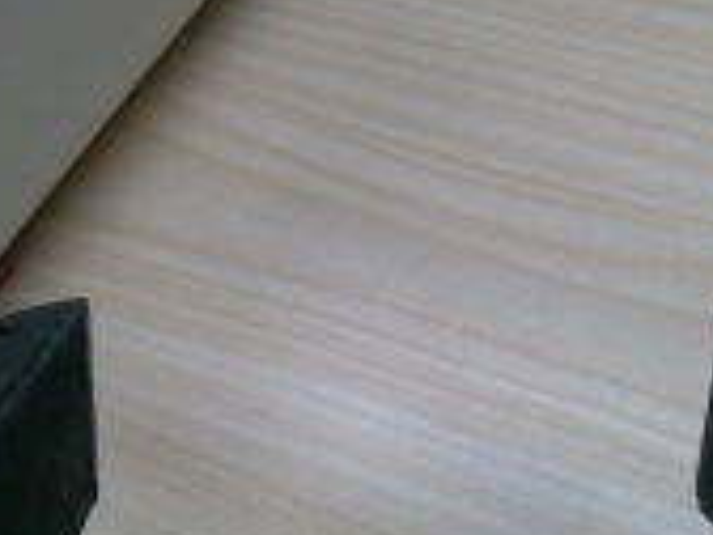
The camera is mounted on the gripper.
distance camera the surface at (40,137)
16.2 cm
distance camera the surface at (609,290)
18.3 cm
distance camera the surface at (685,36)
22.9 cm
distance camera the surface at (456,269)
18.5 cm
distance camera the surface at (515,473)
15.9 cm
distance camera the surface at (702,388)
17.0 cm
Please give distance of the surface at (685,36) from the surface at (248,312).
13.0 cm
